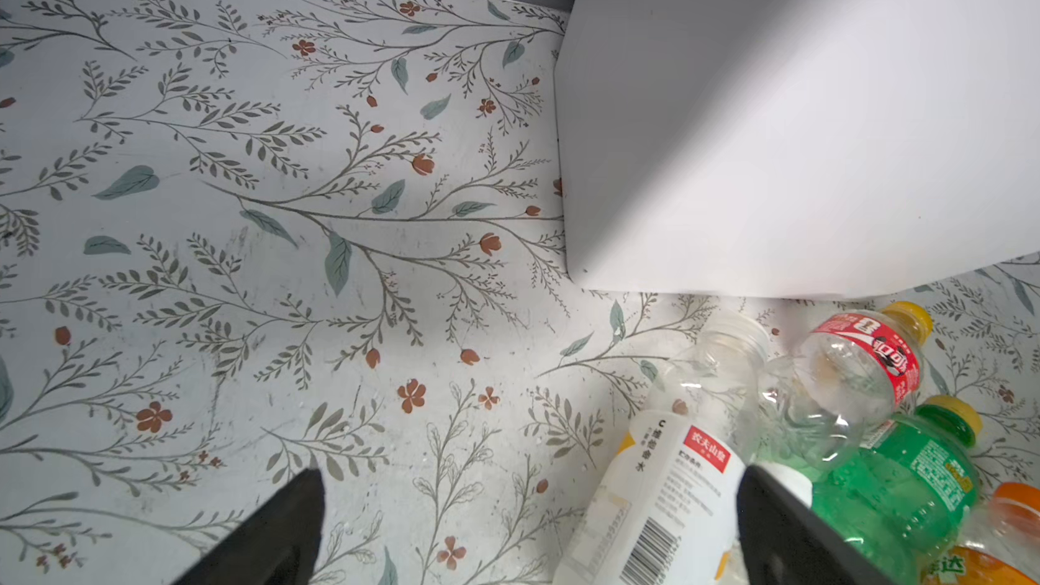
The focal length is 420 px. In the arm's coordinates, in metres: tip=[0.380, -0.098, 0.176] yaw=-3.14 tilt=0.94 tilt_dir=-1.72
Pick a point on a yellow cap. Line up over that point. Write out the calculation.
Yellow cap: pixel (944, 402)
Where the gripper would land: (464, 483)
Error right in the image ≈ 0.314 m
Error up in the image ≈ 0.042 m
Image right, in the arm's axes = (cos(yaw), sin(yaw)) = (cos(-3.14), sin(-3.14)) = (-1.000, -0.002)
Image up, in the arm's axes = (-sin(yaw), cos(yaw)) = (0.002, -1.000)
Move = error right · image right + error up · image up = 0.314 · (-1.000, -0.002) + 0.042 · (0.002, -1.000) = (-0.314, -0.043) m
Target = tip + move = (0.380, -0.098) + (-0.314, -0.043) = (0.066, -0.141) m
Length of the move = √((-0.314)² + (-0.043)²) = 0.317 m
Lined up to begin with (within 0.02 m)? 0.317 ≥ 0.02, so no
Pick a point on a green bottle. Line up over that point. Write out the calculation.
Green bottle: pixel (895, 500)
Where the gripper would land: (464, 483)
Error right in the image ≈ 0.232 m
Error up in the image ≈ -0.009 m
Image right, in the arm's axes = (cos(yaw), sin(yaw)) = (cos(-3.14), sin(-3.14)) = (-1.000, -0.002)
Image up, in the arm's axes = (-sin(yaw), cos(yaw)) = (0.002, -1.000)
Move = error right · image right + error up · image up = 0.232 · (-1.000, -0.002) + (-0.009) · (0.002, -1.000) = (-0.232, 0.009) m
Target = tip + move = (0.380, -0.098) + (-0.232, 0.009) = (0.148, -0.089) m
Length of the move = √((-0.232)² + 0.009²) = 0.232 m
Lined up to begin with (within 0.02 m)? 0.232 ≥ 0.02, so no
